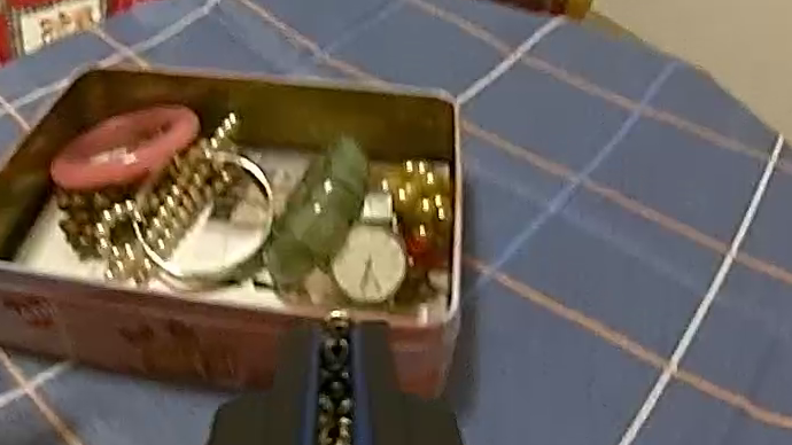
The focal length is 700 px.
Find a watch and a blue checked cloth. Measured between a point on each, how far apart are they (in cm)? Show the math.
Watch: pixel (369, 270), depth ≈ 27.6 cm
Blue checked cloth: pixel (688, 332), depth ≈ 27.6 cm
Gap across the image ≈ 14.7 cm
Depth gap = 27.6 − 27.6 = 0.0 cm
Distance = √(gap across the image² + depth gap²) = √(14.7² + 0.0²) = 14.7 cm
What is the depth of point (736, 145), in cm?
38.0
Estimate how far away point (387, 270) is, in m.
0.28
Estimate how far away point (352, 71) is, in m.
0.44
